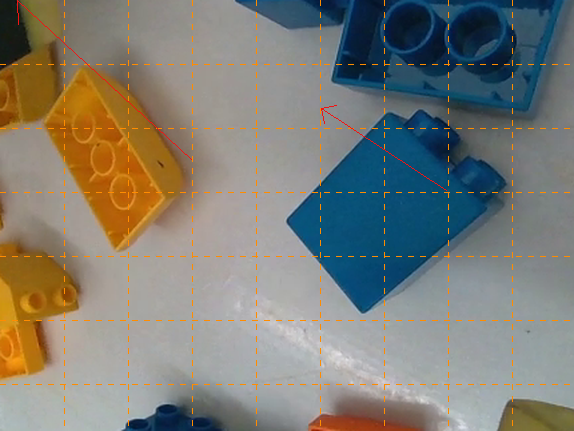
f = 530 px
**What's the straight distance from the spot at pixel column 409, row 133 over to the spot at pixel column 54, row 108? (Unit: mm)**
139 millimetres

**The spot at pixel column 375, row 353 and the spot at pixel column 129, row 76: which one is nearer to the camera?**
the spot at pixel column 375, row 353

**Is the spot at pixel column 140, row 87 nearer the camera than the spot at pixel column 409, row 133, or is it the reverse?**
the spot at pixel column 409, row 133

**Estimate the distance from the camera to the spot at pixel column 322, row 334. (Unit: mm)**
172 millimetres

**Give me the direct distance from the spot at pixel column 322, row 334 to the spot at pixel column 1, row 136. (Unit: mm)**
190 millimetres

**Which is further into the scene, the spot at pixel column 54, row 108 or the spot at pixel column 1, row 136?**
the spot at pixel column 1, row 136

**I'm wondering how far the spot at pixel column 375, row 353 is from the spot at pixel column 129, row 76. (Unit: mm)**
140 millimetres

